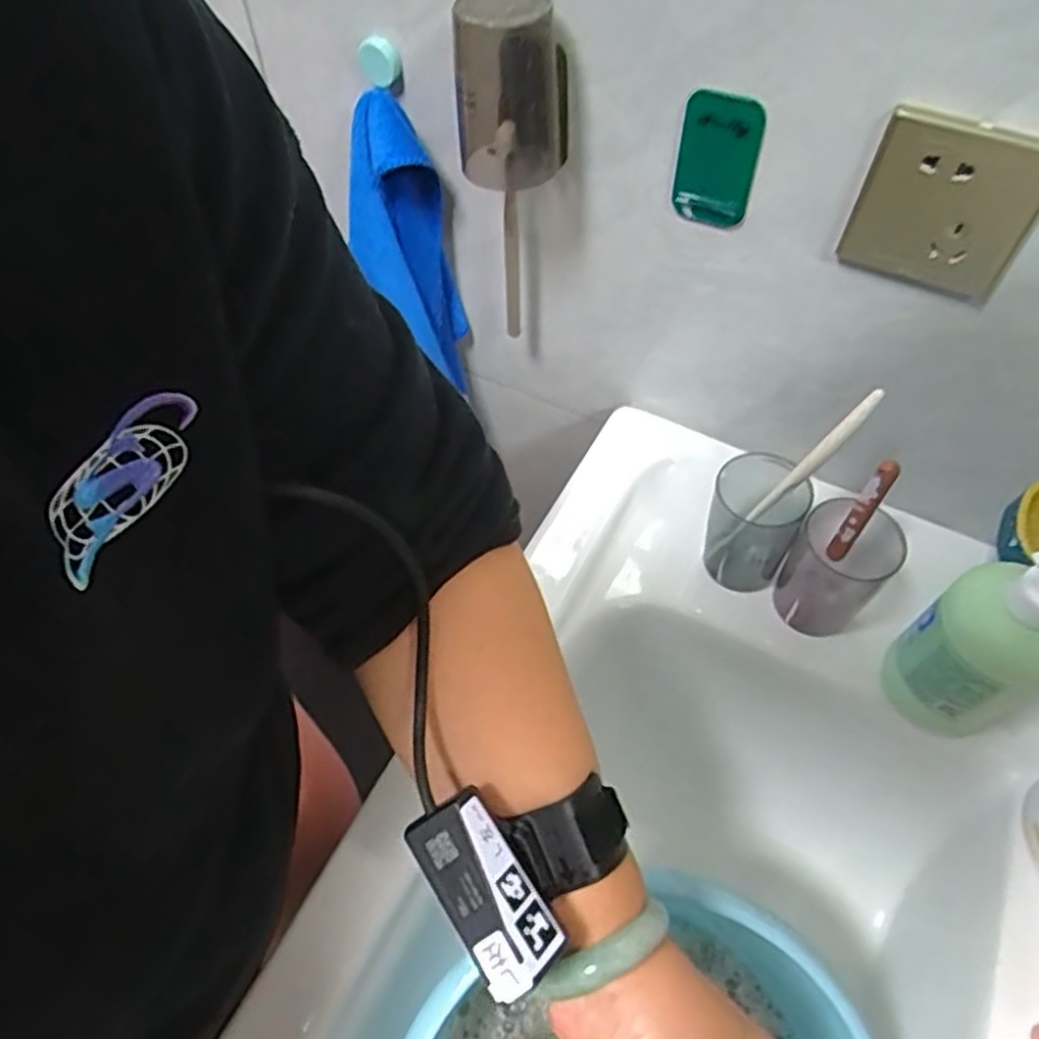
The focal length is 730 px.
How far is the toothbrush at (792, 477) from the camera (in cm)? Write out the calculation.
Edges: (712, 555), (883, 390)
Physical size across the view: about 16.2 cm
Apparent size = sqrt((883 - 712)^2 + (555 - 390)^2) = 238 px
Depth = focal length * physical size / apparent size = 730 * 16.2 / 238 = 49.7 cm
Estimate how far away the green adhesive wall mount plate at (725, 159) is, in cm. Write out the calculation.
Edges: (730, 94), (702, 224)
Physical size across the view: about 8.1 cm
Apparent size = sqrt((730 - 702)^2 + (224 - 94)^2) = 133 px
Depth = focal length * physical size / apparent size = 730 * 8.1 / 133 = 44.5 cm
